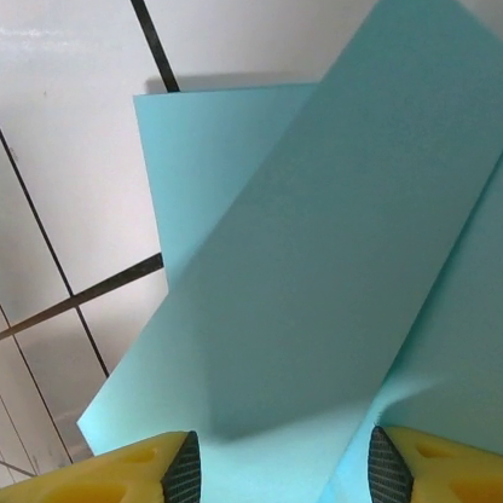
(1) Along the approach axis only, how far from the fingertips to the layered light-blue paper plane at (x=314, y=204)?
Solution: About 1.1 cm.
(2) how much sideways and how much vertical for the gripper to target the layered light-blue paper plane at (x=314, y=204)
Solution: 0.5 cm to the right / 4.7 cm up.
